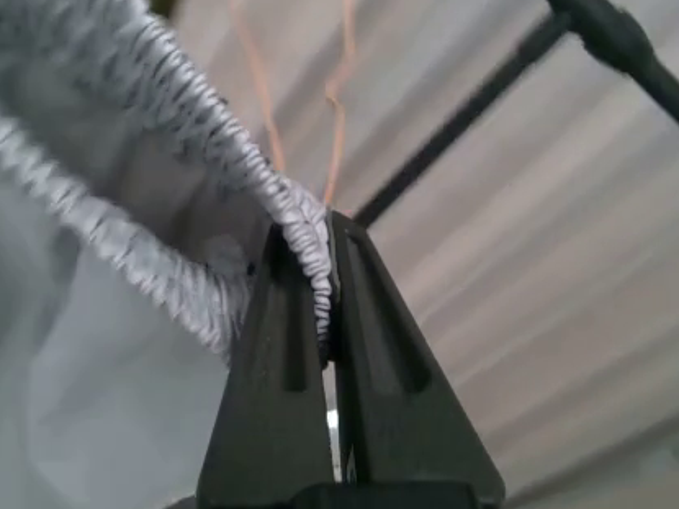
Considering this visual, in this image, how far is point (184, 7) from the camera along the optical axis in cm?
112.0

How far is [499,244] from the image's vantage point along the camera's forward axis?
1.286 metres

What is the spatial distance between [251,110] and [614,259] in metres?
0.887

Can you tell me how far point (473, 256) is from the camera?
4.309ft

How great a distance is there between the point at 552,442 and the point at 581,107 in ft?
3.083

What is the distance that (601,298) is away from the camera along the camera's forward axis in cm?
132.6

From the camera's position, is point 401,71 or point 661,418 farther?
point 661,418

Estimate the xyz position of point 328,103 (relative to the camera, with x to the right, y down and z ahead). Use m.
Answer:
(-0.028, -0.333, 1.177)

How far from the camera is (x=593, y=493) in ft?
4.163

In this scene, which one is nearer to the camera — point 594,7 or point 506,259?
point 594,7

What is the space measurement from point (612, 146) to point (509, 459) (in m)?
0.950

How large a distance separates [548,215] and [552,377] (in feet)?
1.553

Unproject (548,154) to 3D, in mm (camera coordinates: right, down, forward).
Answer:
(436, -211, 1179)

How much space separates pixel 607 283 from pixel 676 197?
236mm

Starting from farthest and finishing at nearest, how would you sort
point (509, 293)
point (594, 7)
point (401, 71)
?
point (509, 293), point (401, 71), point (594, 7)

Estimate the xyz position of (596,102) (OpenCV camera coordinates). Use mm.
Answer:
(502, -302, 1112)

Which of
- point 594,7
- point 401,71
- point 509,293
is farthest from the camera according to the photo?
point 509,293

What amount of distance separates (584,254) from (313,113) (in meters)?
0.691

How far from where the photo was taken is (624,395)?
144.9 cm

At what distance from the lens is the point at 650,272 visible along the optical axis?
4.192ft

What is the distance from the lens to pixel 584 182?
1191 millimetres

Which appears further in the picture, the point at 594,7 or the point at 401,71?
the point at 401,71

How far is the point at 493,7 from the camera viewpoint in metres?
1.043
